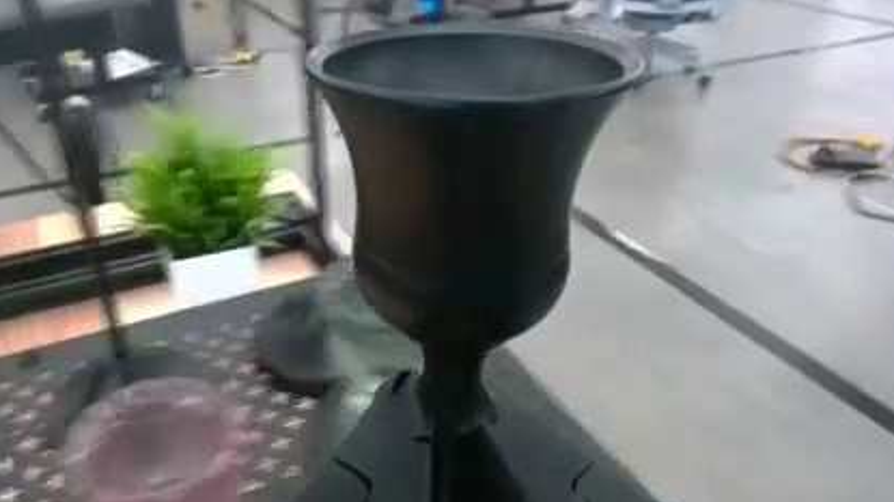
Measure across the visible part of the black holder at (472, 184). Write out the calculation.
Actual size: about 4.2 cm
Opposite edges: (466, 25), (534, 323)
Apparent size = sqrt((534 - 466)^2 + (323 - 25)^2) = 306 px
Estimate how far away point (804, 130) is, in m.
3.084
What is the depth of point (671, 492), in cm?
144.1
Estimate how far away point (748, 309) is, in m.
1.979
